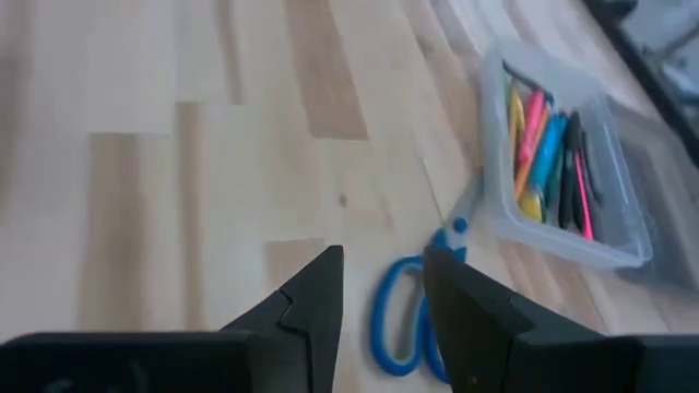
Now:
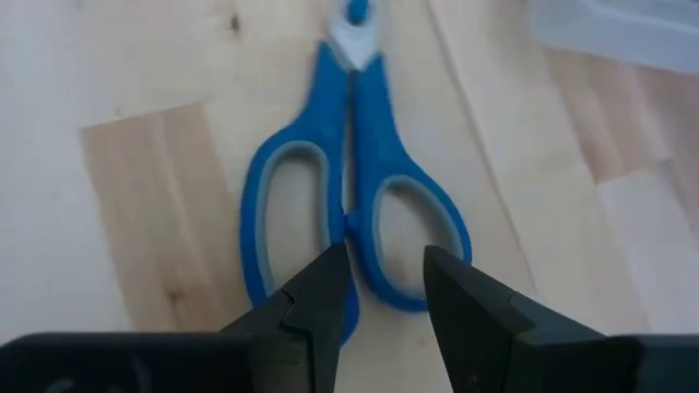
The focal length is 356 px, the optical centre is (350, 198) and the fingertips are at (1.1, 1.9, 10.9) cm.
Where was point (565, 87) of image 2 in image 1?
[506, 258]
